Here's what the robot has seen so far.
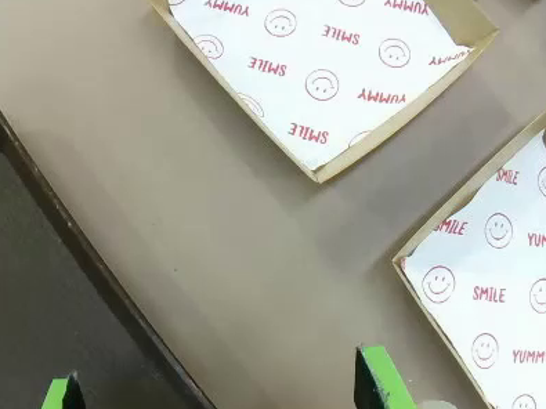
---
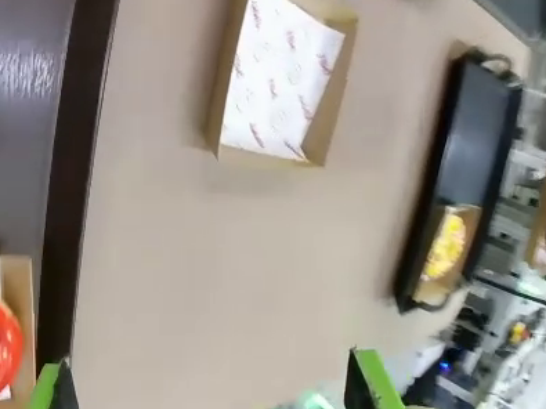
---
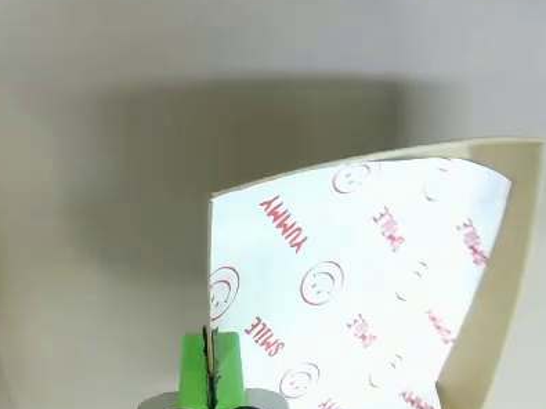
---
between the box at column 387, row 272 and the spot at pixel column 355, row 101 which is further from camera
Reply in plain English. The spot at pixel column 355, row 101 sits farther back.
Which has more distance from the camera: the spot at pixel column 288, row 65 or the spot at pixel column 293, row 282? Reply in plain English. That's the spot at pixel column 288, row 65.
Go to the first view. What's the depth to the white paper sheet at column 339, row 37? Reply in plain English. Estimated at 10.4 inches.
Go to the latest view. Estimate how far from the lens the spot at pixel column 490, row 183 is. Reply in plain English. The camera is 7.3 inches from the spot at pixel column 490, row 183.
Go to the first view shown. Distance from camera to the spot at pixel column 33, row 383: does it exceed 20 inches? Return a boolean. false
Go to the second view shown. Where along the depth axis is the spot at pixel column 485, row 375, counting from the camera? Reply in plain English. I'd say 90.9 inches.
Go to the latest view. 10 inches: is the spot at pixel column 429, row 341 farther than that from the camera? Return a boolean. false
